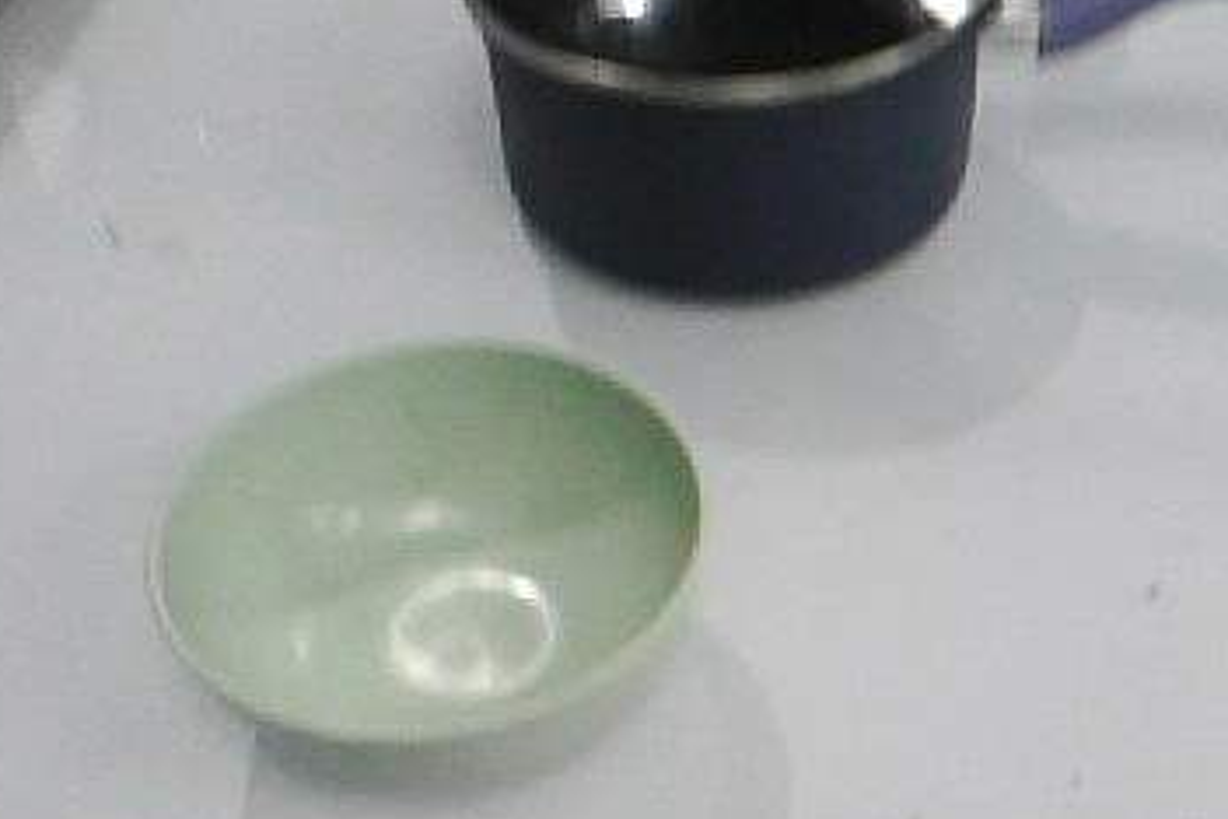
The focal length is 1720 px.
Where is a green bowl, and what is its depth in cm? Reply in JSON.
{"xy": [435, 551], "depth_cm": 49.4}
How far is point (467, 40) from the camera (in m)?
0.66
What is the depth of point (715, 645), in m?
0.47
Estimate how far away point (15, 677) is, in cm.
46.0
